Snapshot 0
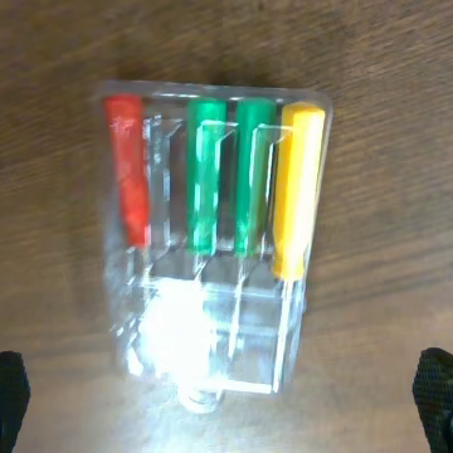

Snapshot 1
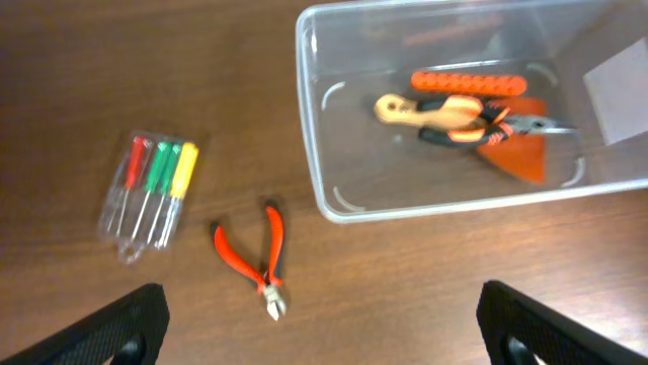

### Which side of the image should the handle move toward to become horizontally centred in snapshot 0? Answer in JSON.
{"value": "left"}

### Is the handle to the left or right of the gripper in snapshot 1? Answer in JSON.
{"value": "left"}

